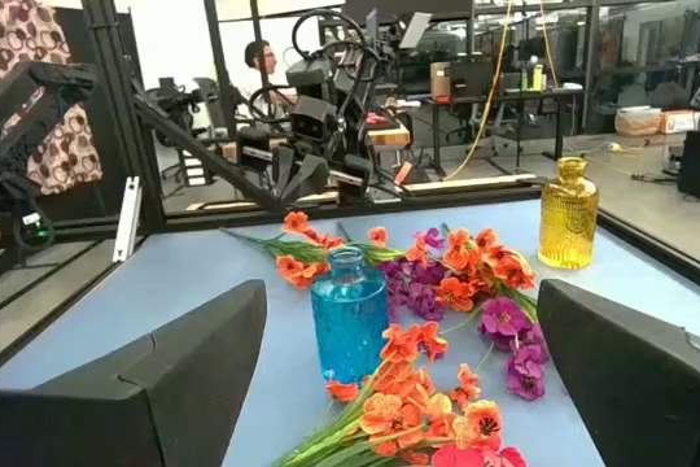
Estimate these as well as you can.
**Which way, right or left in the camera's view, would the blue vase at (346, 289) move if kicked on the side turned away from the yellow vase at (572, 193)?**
right

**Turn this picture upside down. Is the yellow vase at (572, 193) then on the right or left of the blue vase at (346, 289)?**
left

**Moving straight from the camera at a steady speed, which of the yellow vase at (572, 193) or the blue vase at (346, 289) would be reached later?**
the yellow vase

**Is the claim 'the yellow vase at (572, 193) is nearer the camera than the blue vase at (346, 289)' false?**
yes

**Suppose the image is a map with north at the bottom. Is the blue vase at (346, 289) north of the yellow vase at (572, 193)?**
yes

